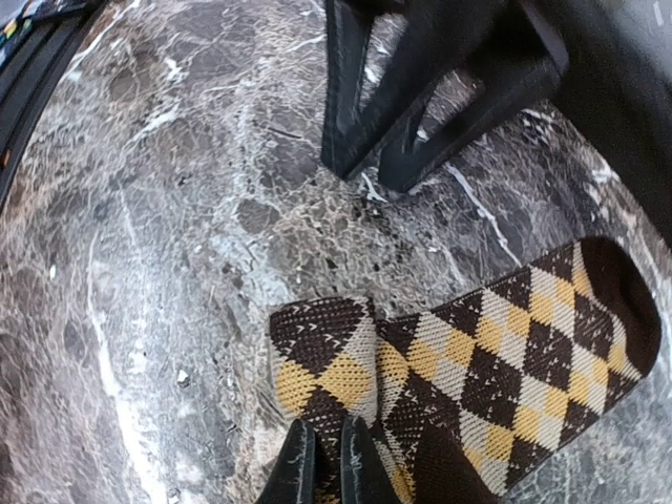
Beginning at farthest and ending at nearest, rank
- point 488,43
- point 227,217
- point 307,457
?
point 227,217 > point 488,43 > point 307,457

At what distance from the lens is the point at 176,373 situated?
107 mm

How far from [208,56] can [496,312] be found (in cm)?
21.0

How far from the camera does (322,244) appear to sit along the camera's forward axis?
138 millimetres

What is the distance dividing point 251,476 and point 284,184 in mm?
112

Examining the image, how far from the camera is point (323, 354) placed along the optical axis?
3.61 inches

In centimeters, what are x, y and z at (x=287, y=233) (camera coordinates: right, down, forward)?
(-1.5, -0.7, 13.8)

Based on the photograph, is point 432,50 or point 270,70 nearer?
point 432,50

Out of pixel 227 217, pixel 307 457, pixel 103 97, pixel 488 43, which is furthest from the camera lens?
pixel 103 97

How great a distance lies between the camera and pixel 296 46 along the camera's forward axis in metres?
0.206

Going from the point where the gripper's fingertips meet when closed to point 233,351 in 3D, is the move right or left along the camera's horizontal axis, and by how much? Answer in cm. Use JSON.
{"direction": "left", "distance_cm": 3.1}

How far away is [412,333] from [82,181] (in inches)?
6.13

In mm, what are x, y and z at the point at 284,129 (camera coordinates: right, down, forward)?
(-21, -59, 166)

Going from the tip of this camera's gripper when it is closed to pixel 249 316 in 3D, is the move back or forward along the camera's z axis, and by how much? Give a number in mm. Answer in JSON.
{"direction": "forward", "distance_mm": 27}

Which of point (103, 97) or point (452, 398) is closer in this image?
point (452, 398)

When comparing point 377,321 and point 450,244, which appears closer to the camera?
point 377,321

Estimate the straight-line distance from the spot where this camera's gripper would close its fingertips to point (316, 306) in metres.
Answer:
0.038

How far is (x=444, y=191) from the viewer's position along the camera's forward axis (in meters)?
0.160

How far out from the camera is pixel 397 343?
11.6cm

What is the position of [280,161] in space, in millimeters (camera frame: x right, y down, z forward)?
(-20, -41, 156)

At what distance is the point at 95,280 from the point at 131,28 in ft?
0.675

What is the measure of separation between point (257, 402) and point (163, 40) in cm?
23.0

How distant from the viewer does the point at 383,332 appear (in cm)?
11.8

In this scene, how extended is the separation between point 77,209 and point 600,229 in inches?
10.63

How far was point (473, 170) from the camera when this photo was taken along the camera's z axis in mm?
170

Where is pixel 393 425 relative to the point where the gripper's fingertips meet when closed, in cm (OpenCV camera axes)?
(2.0, 0.1, 0.6)

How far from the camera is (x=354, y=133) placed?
0.109 m
